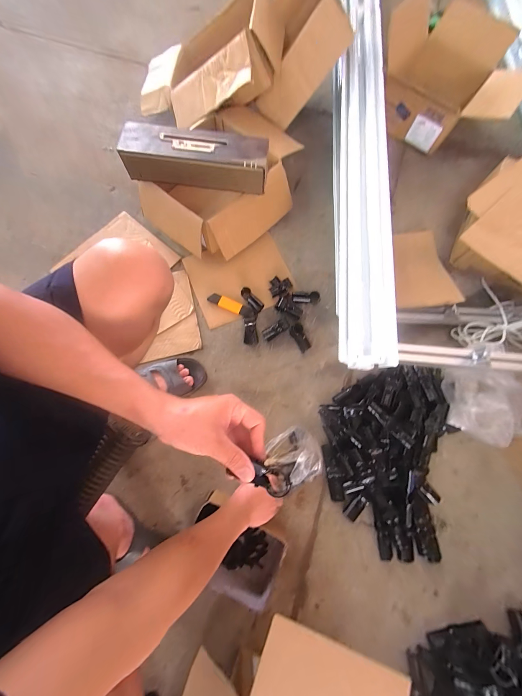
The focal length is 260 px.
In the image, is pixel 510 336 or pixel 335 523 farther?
pixel 510 336

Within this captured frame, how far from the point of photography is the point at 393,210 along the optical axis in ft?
2.918

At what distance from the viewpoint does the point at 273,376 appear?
0.732m

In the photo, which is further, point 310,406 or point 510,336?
point 510,336

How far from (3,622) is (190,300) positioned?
2.184ft

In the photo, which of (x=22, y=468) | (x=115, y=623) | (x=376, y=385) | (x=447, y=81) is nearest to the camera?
(x=115, y=623)

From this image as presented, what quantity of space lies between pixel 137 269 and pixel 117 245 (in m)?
0.045

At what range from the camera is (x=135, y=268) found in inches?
13.28

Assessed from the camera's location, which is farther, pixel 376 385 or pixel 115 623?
pixel 376 385

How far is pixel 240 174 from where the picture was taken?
670 mm

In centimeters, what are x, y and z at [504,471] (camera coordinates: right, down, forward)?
(63.2, 32.0, 67.3)

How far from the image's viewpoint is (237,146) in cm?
67.1

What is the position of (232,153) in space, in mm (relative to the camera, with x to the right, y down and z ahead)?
(-74, -501, 669)

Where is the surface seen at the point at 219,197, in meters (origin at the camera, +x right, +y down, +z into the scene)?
(-0.121, -0.443, 0.763)

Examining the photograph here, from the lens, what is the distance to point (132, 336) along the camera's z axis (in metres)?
0.380

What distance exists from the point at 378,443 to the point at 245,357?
404 mm

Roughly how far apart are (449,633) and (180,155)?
129.1 centimetres

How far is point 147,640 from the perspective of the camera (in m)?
0.272

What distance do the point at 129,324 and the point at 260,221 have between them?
559 millimetres

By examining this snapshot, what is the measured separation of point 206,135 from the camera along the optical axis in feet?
2.213

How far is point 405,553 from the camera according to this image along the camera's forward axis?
1.986 ft

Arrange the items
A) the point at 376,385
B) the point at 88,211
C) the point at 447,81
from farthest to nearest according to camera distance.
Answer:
the point at 447,81
the point at 88,211
the point at 376,385

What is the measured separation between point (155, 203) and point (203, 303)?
1.110 feet
